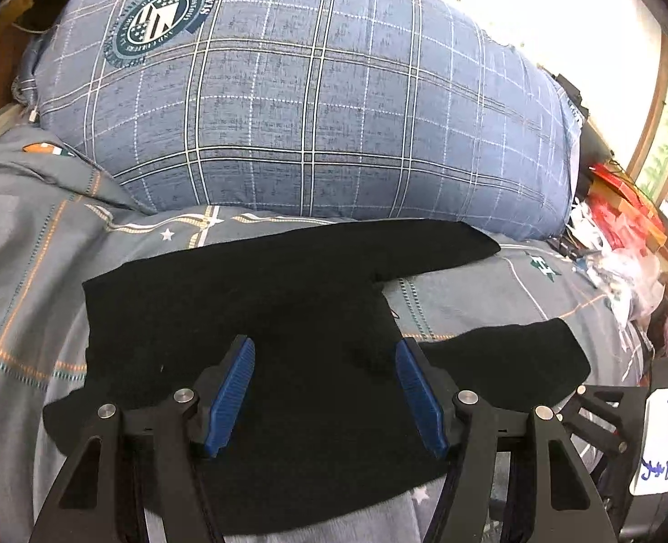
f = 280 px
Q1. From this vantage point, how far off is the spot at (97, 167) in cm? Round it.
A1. I'd say 25 centimeters.

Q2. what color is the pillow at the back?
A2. The pillow is blue with white and dark plaid lines.

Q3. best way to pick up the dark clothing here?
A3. Pinch a fold of fabric and lift gently.

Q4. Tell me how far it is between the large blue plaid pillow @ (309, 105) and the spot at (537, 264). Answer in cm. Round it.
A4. I'd say 51 centimeters.

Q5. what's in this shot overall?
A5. A gripper's two jaws with blue pads are over a black garment laid out on a bed, with a pillow behind it.

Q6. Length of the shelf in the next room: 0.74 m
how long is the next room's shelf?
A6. 0.74 m

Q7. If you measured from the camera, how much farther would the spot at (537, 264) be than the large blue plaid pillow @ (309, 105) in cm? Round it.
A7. 13 centimeters, approximately.

